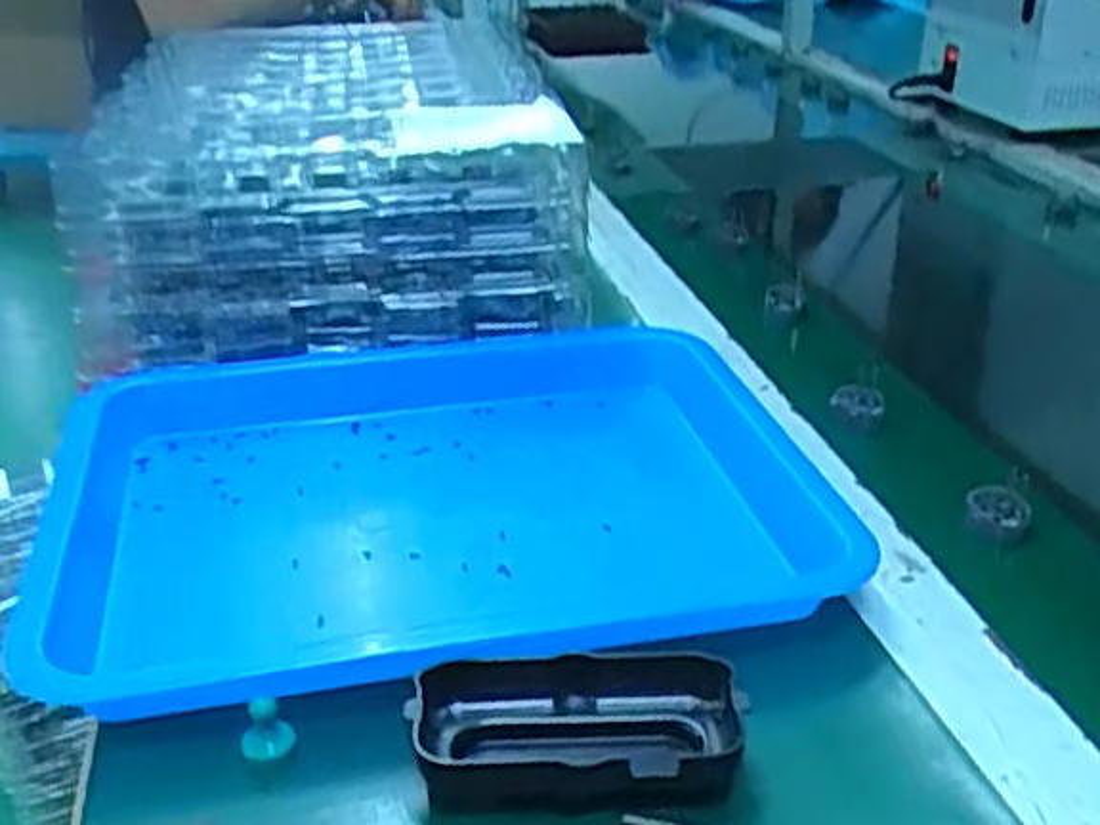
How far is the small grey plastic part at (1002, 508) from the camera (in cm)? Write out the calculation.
Endpoints: (966, 511), (1032, 511)
Actual size ≈ 3.1 cm
Apparent size = 1032 - 966 = 66 px
Focal length ≈ 1180 px
Distance from the camera = focal length × actual size / apparent size = 1180 × 3.1 / 66 = 55.4 cm
